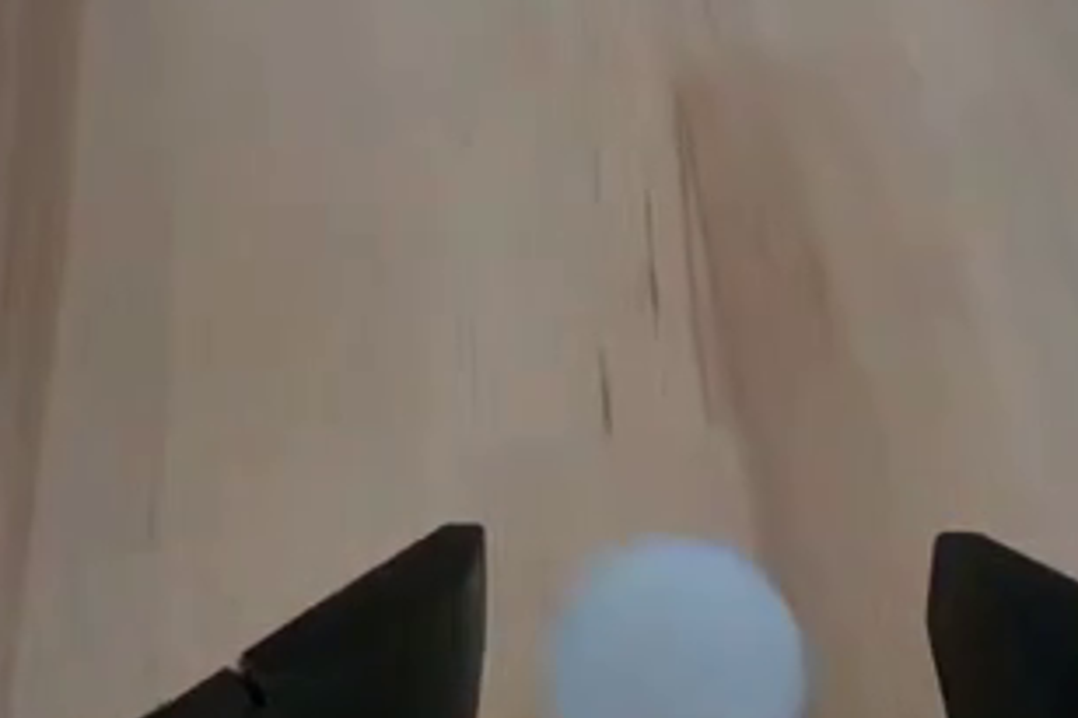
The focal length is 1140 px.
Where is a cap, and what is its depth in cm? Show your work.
Location: (680, 681)
Edges: (544, 674), (806, 674)
Apparent span = 806 - 544 = 262 px
Physical span ≈ 2.6 cm
Depth = focal length * physical span / apparent span = 1140 * 2.6 / 262 = 11.3 cm
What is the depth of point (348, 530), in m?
0.180
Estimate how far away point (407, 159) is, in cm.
20.7
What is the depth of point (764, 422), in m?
0.191
